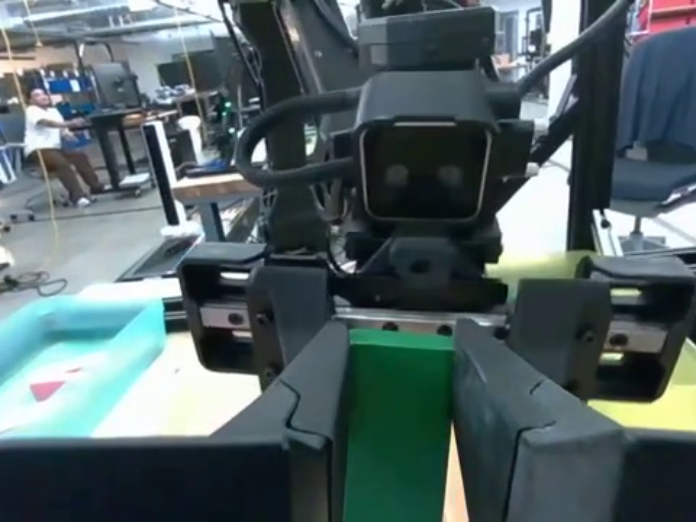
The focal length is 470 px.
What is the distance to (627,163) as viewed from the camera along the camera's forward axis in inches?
93.68

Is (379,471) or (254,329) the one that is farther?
(254,329)

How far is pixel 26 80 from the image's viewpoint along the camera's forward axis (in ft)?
15.325

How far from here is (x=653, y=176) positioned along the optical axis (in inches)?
86.93

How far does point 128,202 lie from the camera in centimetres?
510.0

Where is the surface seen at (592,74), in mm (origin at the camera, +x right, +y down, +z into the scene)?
(257, -196, 490)

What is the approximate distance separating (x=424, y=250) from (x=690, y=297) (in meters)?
0.089

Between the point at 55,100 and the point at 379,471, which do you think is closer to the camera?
the point at 379,471

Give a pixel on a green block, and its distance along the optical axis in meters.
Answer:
(395,413), 0.097 meters

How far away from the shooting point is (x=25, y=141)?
464.1 centimetres

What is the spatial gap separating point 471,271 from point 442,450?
0.289ft

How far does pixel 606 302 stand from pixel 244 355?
136mm

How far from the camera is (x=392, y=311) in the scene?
176 millimetres

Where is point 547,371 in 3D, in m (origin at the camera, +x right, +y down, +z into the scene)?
(0.064, 0.036, 0.150)

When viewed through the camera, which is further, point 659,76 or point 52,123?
point 52,123

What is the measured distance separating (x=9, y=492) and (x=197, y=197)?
1.705 metres

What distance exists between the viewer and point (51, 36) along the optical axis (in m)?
4.688

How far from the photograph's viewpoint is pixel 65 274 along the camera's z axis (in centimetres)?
339.7
